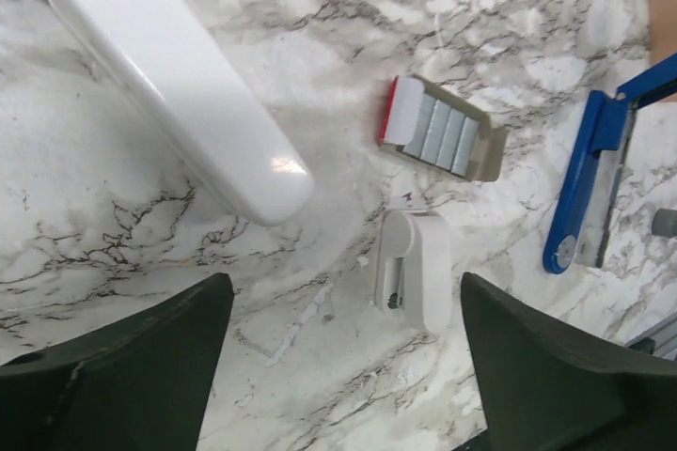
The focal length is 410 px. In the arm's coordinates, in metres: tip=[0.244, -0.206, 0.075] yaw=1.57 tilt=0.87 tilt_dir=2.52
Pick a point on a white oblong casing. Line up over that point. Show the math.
White oblong casing: pixel (146, 38)
Going straight down, the gripper lands at: (277, 247)
Error right in the picture ≈ -0.056 m
Error up in the picture ≈ 0.080 m
Picture right, in the arm's axes = (cos(yaw), sin(yaw)) = (cos(1.57), sin(1.57)) = (0.001, 1.000)
Picture up, in the arm's axes = (-sin(yaw), cos(yaw)) = (-1.000, 0.001)
Move = error right × picture right + error up × picture up = -0.056 × (0.001, 1.000) + 0.080 × (-1.000, 0.001) = (-0.080, -0.056) m
Target = tip + move = (0.244, -0.206) + (-0.080, -0.056) = (0.164, -0.262) m
Length of the move = √((-0.080)² + (-0.056)²) = 0.098 m
Already lined up (within 0.02 m)? 0.098 ≥ 0.02, so no
